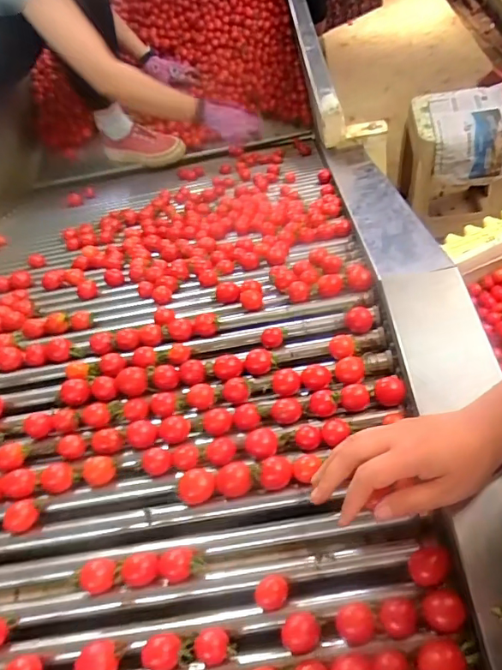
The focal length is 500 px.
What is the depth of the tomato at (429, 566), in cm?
40.0
